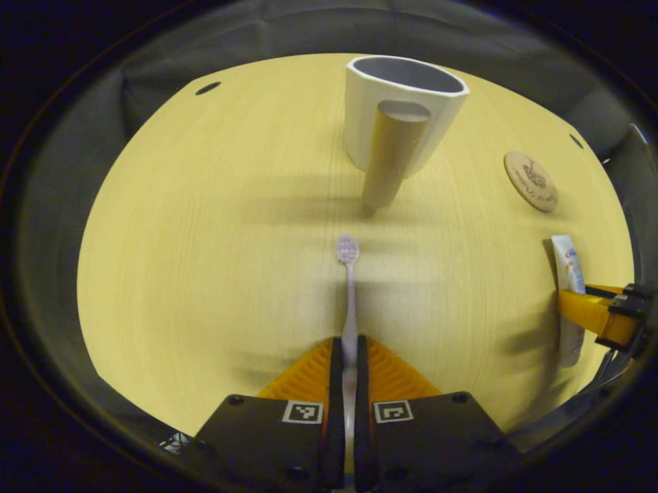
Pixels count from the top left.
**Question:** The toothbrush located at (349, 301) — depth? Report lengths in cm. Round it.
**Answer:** About 14 cm.

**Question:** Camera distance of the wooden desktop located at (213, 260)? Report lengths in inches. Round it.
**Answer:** About 6 in.

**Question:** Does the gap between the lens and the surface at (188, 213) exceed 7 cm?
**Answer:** Yep.

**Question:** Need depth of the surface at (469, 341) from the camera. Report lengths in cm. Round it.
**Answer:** About 13 cm.

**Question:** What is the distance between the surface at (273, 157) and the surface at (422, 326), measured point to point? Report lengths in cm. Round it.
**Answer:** About 20 cm.

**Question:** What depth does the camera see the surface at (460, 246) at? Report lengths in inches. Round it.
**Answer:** About 6 in.

